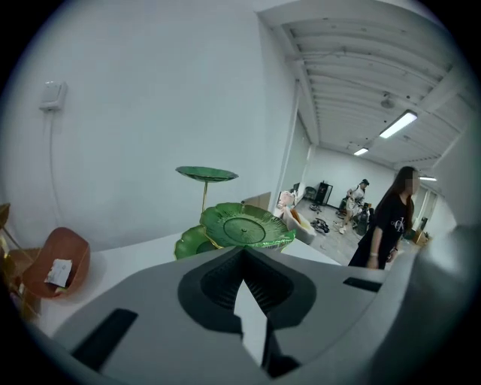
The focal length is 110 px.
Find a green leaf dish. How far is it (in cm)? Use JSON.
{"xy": [201, 171], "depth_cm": 35.0}
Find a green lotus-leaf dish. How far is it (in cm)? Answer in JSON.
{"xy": [229, 223], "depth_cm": 27.5}
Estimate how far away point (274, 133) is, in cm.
109.5
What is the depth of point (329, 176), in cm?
422.9
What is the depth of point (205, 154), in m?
0.56
